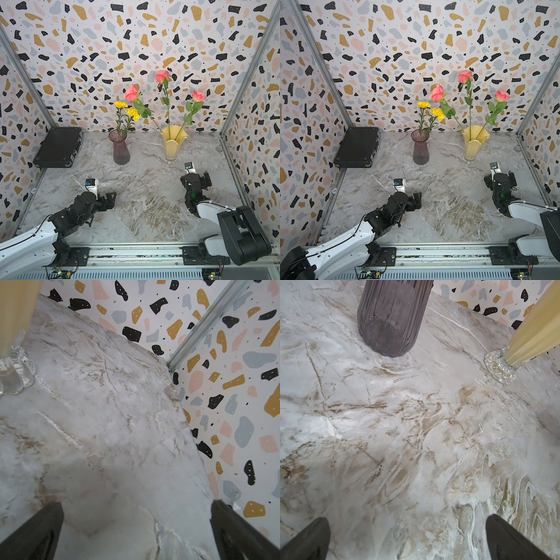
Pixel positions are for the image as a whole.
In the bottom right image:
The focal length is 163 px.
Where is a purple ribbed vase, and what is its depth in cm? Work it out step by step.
Position in the image: (390, 318)
Opposite edges: (359, 303), (421, 321)
Apparent size = sqrt((421 - 359)^2 + (321 - 303)^2) = 65 px
Real size ≈ 9.4 cm
Depth = focal length * real size / apparent size = 163 * 9.4 / 65 = 23.6 cm
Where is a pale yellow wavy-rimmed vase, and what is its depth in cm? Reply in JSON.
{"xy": [554, 322], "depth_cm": 27.8}
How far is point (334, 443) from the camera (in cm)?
18.8
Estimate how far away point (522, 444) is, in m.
0.326
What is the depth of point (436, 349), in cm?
34.1
